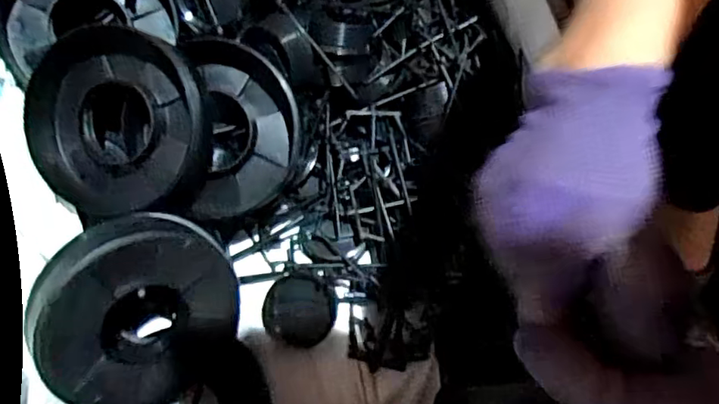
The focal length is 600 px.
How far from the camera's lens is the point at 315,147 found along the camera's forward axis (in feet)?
1.914

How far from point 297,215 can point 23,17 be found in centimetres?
30.9

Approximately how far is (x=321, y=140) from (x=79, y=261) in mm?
255

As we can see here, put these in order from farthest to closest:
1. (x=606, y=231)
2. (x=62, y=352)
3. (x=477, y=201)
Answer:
(x=62, y=352) → (x=477, y=201) → (x=606, y=231)

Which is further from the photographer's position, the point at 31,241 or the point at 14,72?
the point at 31,241

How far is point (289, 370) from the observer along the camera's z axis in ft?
1.814

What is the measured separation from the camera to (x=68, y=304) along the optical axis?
16.28 inches

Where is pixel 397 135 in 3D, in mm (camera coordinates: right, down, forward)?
(38, -65, 590)

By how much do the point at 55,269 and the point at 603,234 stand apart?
14.24 inches

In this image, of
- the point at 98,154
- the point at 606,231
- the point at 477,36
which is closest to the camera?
the point at 606,231

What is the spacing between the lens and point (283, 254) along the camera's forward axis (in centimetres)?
59.7

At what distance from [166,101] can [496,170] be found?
0.310 metres

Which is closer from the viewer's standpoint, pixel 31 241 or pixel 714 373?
pixel 714 373

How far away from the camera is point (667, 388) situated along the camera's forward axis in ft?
0.860

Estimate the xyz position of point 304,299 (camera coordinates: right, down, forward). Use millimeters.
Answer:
(-51, 91, 556)

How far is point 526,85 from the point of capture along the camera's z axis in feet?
1.836

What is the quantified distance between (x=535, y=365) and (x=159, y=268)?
0.283 metres

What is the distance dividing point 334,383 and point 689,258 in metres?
0.365

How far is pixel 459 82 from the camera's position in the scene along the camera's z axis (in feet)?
1.860

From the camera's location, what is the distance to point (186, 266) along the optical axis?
457 mm

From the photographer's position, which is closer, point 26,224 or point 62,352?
point 62,352

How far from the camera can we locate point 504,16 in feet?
1.920

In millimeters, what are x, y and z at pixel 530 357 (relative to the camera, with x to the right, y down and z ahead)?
(83, 75, 290)
